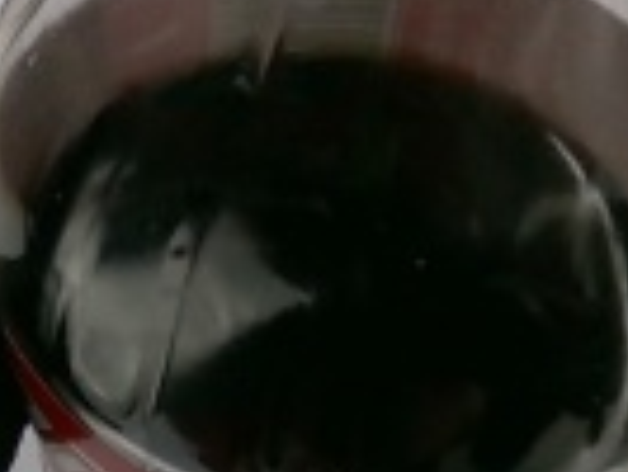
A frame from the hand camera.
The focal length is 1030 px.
3D distance between the spot at pixel column 195, row 460 and the spot at pixel column 233, row 266: 14 mm.
the spot at pixel column 356, row 177 distance from lens: 70 mm.
the spot at pixel column 120, row 247 distance to camera: 73 mm.
distance camera to the spot at pixel column 243, row 455: 72 mm.
the spot at pixel column 323, row 417 depth estimate: 71 mm.
measured depth of the spot at pixel column 195, row 460: 73 mm.
Euclidean the spot at pixel column 120, row 247–the spot at pixel column 243, row 455: 17 mm.
